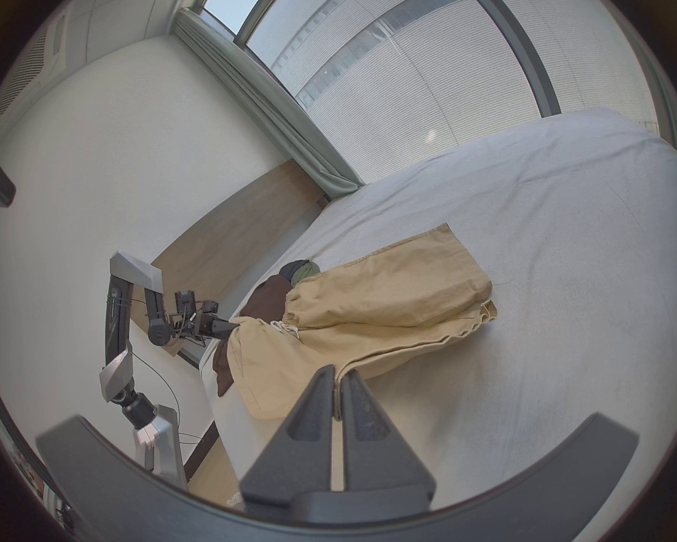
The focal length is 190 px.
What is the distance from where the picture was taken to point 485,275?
0.23 m

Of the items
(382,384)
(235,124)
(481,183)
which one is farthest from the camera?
(235,124)

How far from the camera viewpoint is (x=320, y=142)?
1.10 meters

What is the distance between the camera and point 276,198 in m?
1.17

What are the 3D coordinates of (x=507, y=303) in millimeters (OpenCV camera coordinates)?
(223, 43, 194)

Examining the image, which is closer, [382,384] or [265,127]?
[382,384]

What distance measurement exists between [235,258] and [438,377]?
3.456 feet

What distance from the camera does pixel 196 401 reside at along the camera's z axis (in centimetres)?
77.1

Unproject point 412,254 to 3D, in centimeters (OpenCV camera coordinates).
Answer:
(15.5, -3.4, 37.9)

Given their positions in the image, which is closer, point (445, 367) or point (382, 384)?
point (445, 367)

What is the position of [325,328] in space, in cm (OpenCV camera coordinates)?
(-2.6, 11.5, 36.7)

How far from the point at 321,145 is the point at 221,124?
0.73m

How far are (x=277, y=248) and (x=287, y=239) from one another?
0.10 metres

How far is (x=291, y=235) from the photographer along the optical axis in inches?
47.78

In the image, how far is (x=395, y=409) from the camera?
0.19m

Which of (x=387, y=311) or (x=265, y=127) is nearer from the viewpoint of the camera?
(x=387, y=311)

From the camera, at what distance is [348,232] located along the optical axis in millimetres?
718

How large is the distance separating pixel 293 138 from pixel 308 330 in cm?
126.6

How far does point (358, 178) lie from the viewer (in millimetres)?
1248

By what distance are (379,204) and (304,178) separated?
843mm

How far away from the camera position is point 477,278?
0.23 m

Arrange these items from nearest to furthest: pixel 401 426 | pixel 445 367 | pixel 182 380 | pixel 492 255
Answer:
pixel 401 426, pixel 445 367, pixel 492 255, pixel 182 380
